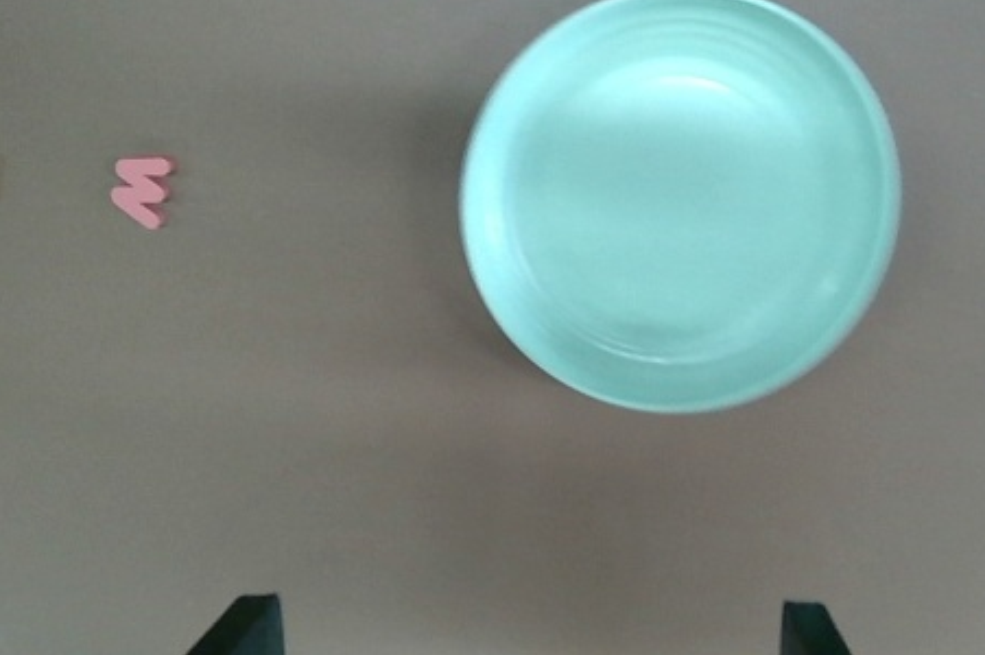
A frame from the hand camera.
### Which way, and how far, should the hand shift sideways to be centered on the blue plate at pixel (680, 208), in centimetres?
Probably 5.4 cm to the right.

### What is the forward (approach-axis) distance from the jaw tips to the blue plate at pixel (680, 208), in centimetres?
About 25.7 cm, forward only.

